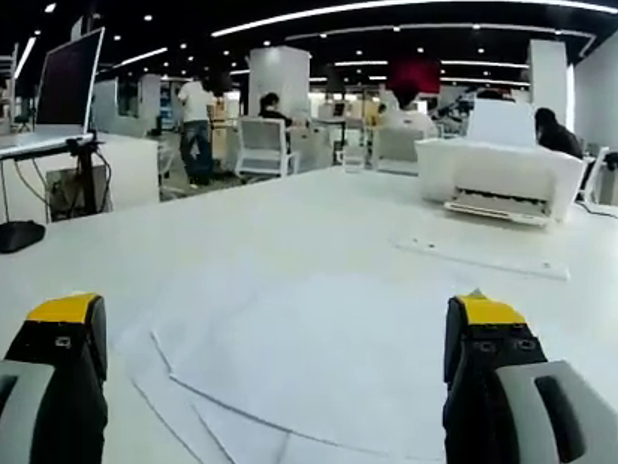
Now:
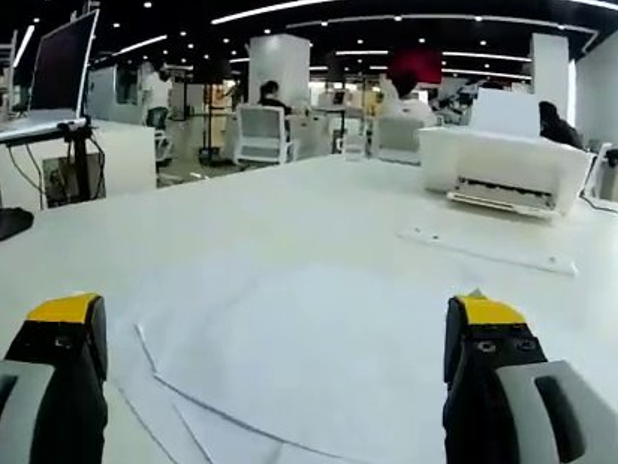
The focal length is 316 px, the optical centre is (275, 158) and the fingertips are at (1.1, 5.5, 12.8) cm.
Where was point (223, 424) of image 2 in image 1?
[236, 419]
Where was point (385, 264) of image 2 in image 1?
[383, 273]
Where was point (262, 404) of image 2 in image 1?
[270, 401]
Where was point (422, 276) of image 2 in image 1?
[419, 284]
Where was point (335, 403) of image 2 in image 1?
[336, 400]
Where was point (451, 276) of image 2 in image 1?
[446, 284]
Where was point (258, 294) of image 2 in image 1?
[262, 302]
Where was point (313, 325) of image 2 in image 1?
[315, 331]
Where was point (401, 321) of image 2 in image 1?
[398, 326]
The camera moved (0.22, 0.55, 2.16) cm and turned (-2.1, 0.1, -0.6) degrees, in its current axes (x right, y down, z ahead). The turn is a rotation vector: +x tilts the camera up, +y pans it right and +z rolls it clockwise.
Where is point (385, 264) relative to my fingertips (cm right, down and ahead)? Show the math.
Match in image 1: (383, 273)
Lens distortion: too large to triangulate
Depth ~ 34.2 cm
Right of the camera ~ 13.0 cm
Down from the camera ~ 12.5 cm
From the fingertips = (right, down, depth) - fingertips = (13.0, 12.5, 34.2) - (1.1, 5.5, 12.8) = (11.9, 7.0, 21.4) cm
Between the fingers? no
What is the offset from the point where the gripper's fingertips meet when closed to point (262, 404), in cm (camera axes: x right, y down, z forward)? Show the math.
Match in image 1: (270, 401)
Lens distortion: large, but it has little effect on this depth
Without the rotation = (270, 401) rotated by (2.1, -0.1, 0.6) degrees = (267, 383)
Disparity in y = 383 - 404 = -21 px
Pixels from centre = 383 - 158 = 225 px
Depth = (focal length * move down - pixels from centre * move ahead) / disparity = (316 * 0.55 - 225 * 2.16) / (-21) = (173.8 - 486) / (-21) = -312.2 / (-21) = 14.9 cm
Right of the camera ~ -0.8 cm
Down from the camera ~ 15.0 cm
From the fingertips = (right, down, depth) - fingertips = (-0.8, 15.0, 14.9) - (1.1, 5.5, 12.8) = (-1.9, 9.5, 2.1) cm
Between the fingers? no
